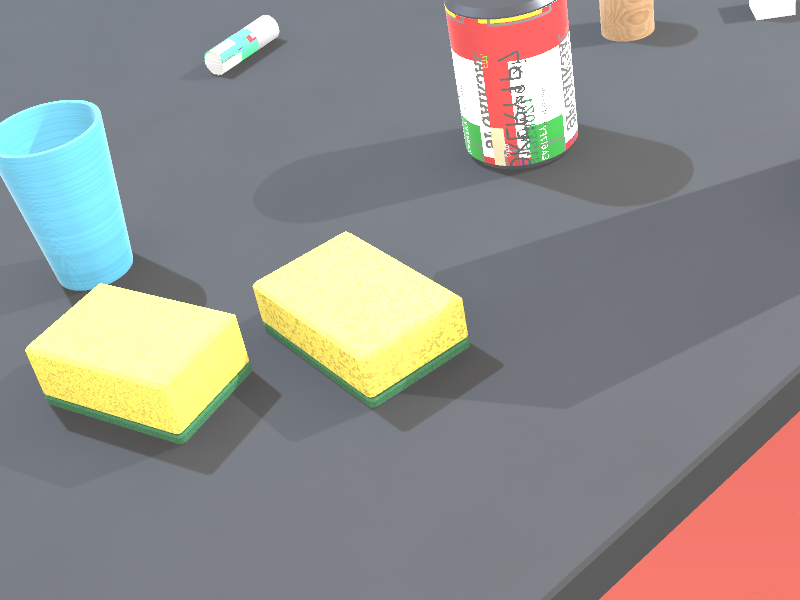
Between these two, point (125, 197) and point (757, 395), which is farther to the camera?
point (125, 197)

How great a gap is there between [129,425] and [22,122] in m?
0.218

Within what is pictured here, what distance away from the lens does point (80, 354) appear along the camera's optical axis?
626 millimetres

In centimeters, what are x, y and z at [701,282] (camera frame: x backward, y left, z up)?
(-65.4, -16.2, 0.9)

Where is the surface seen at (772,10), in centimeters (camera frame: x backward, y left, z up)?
(-89.1, -27.2, 21.2)

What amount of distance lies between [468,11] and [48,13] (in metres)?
0.575

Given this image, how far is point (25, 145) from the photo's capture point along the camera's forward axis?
0.738 m

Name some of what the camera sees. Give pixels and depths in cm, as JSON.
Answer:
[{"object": "sponge", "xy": [362, 317], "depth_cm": 62.3}, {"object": "battery", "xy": [241, 45], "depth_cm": 97.5}]

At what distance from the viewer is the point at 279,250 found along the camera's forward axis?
74.9 cm

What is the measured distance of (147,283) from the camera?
743 mm

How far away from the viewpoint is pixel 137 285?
29.27 inches

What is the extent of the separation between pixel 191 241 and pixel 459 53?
0.206m

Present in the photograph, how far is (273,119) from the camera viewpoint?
895 mm

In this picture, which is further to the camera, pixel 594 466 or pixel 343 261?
pixel 343 261

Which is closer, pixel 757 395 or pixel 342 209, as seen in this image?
pixel 757 395

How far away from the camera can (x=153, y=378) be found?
600mm

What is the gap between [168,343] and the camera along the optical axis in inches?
24.46

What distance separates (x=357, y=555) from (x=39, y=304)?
12.17 inches
